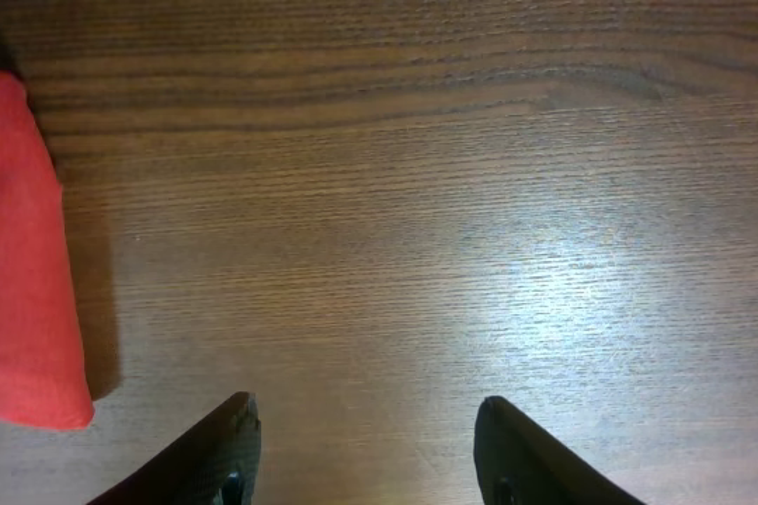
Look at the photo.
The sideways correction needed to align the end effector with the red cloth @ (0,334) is 15.2 cm left.
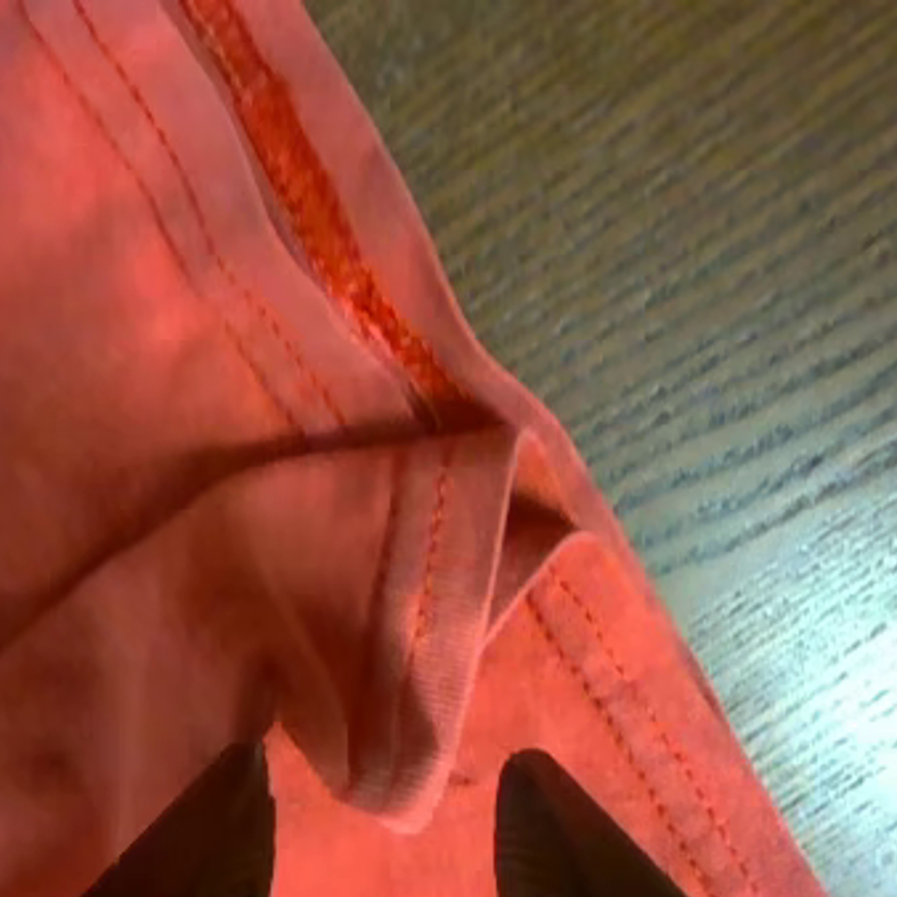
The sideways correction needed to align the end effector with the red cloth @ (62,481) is 4.6 cm left.
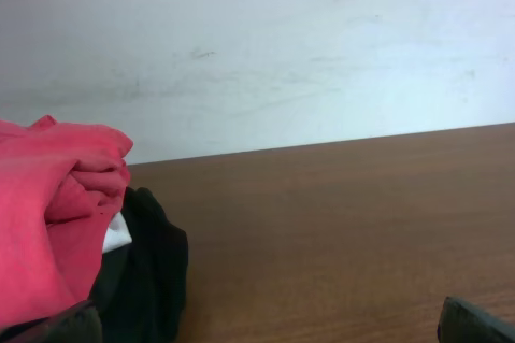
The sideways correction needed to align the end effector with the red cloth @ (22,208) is 12.6 cm left.
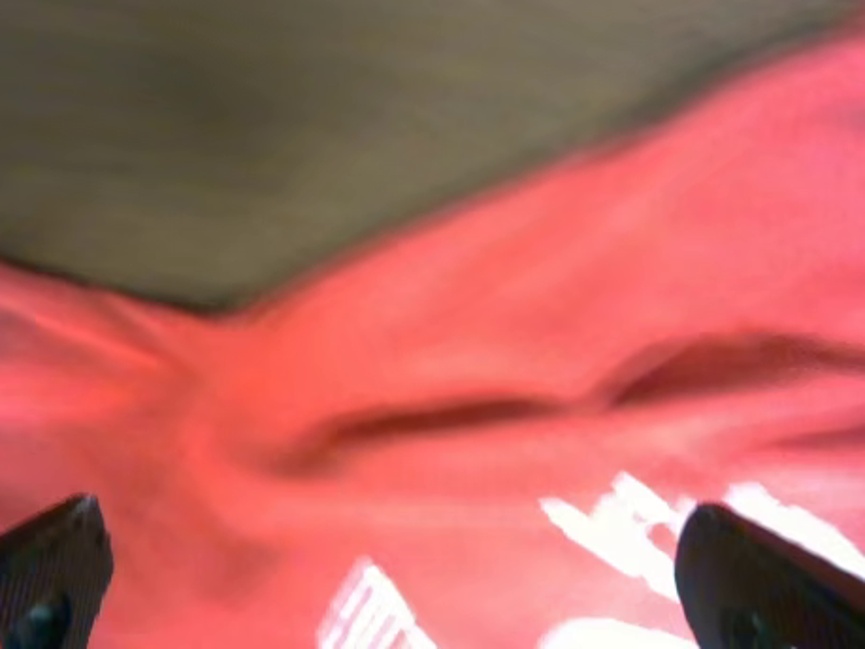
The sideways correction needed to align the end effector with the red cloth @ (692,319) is 11.4 cm right.
